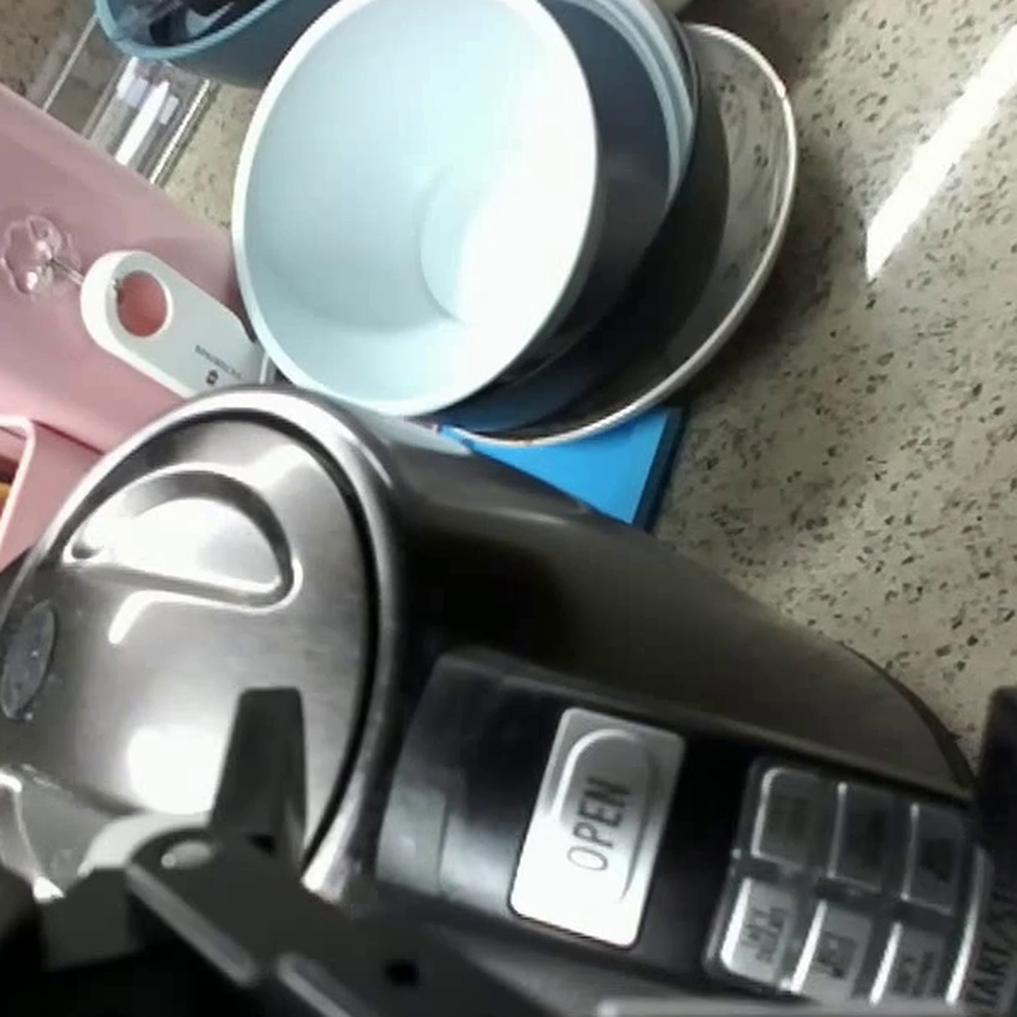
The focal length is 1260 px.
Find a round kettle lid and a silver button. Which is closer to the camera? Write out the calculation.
Round kettle lid: pixel (180, 601), depth ≈ 21.2 cm
Silver button: pixel (942, 836), depth ≈ 17.3 cm
Depths: 17.3 < 21.2
Answer: silver button
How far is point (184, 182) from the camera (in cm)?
72.1
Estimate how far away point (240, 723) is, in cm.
14.4
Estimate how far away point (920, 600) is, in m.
0.385
